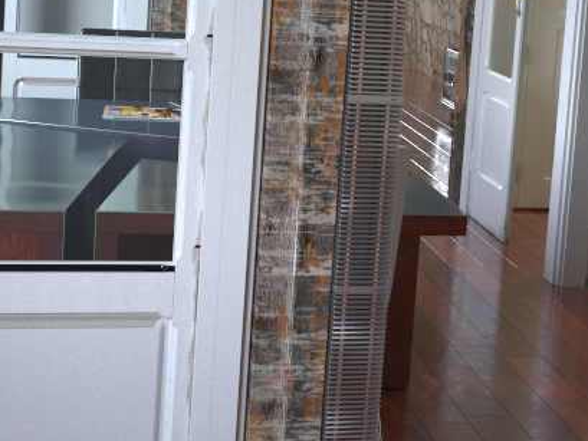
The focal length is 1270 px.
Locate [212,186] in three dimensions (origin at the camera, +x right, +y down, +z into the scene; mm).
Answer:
(-163, -70, 2568)

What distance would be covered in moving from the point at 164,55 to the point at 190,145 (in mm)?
188

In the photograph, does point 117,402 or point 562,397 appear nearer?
point 117,402

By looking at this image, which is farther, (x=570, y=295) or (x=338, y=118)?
(x=570, y=295)

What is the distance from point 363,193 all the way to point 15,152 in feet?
2.27

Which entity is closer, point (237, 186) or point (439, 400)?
point (237, 186)

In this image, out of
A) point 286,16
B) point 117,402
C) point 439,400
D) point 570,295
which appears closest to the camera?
point 286,16

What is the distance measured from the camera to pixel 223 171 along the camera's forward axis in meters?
2.56

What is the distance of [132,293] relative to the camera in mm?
2606

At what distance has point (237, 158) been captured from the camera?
256cm

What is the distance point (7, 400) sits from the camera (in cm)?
263

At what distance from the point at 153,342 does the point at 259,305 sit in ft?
0.74

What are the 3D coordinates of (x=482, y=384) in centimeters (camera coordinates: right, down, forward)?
(60, 51, 411)

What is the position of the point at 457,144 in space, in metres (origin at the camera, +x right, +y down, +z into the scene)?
(0.83, -0.39, 6.47)

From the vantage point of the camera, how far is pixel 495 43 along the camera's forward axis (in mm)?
5911

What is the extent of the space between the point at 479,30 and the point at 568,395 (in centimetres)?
247

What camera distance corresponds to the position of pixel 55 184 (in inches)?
99.9

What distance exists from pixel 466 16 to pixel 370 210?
12.9 feet

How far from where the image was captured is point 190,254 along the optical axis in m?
2.61

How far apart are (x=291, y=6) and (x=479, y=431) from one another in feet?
5.60

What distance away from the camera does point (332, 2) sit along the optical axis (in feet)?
8.21

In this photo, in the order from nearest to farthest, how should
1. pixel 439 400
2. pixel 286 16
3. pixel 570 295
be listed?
pixel 286 16 < pixel 439 400 < pixel 570 295

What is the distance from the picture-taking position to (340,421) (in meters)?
2.71
